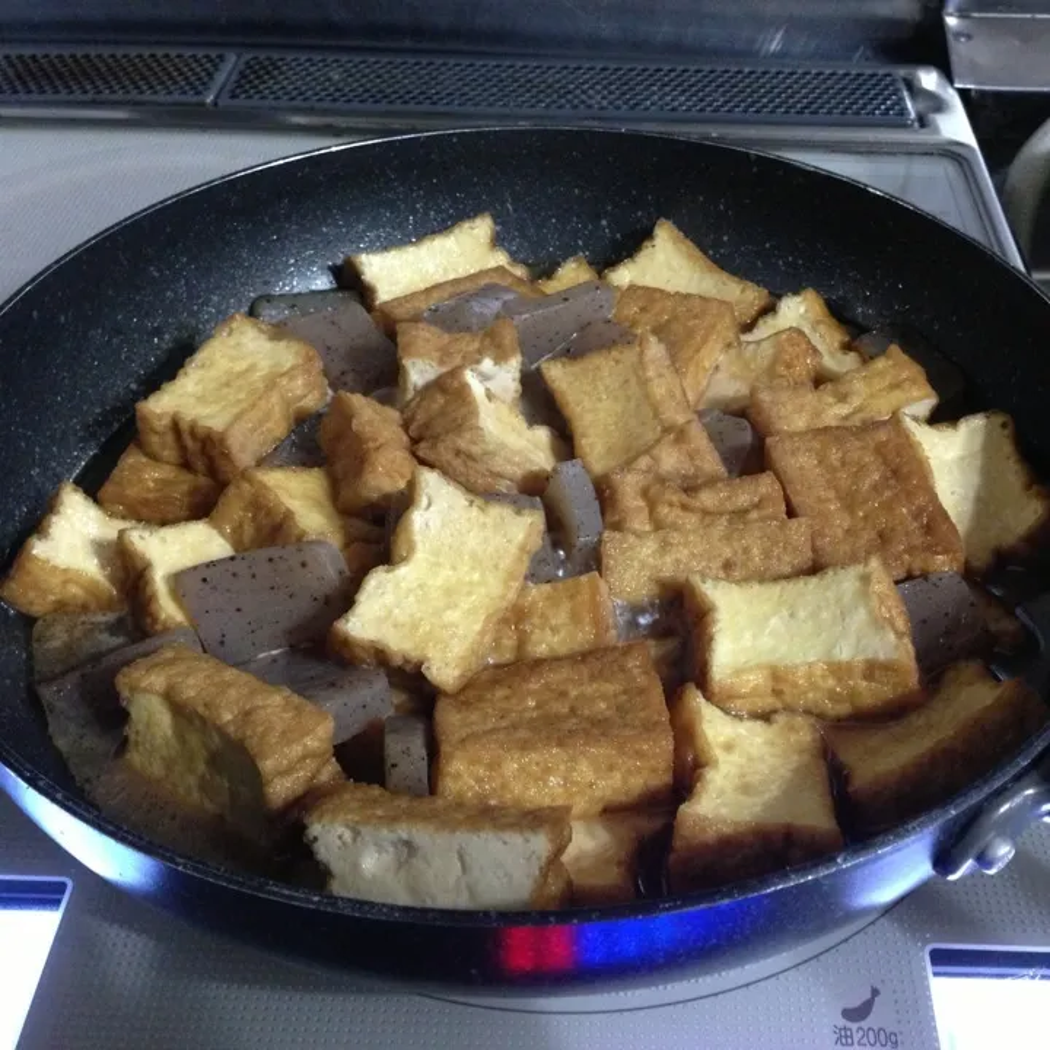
Question: how far away is the pan handle at (x=999, y=827) from the camera in this shot
In inches, please. Answer in a sentence.
Answer: The pan handle at (x=999, y=827) appears at a camera distance of 13.2 inches.

Question: Next, the distance between the fried tofu cube at (x=438, y=850) and the pan handle at (x=999, y=827). In inches, please. Answer in a sentence.
Answer: In the real scene, the fried tofu cube at (x=438, y=850) and the pan handle at (x=999, y=827) are separated by 4.3 inches, point to point.

Question: Length of the straight line joining the konjac slice at (x=266, y=598) and the metal vent grate at (x=563, y=89), in inches? Answer in a sentence.
Answer: A string stretched from the konjac slice at (x=266, y=598) to the metal vent grate at (x=563, y=89) would measure 11.0 inches.

Question: Which object lies further away from the lens, the konjac slice at (x=266, y=598) or the metal vent grate at (x=563, y=89)? Answer in a sentence.
Answer: Ranking the konjac slice at (x=266, y=598) and the metal vent grate at (x=563, y=89) by depth, the farther comes out as the metal vent grate.

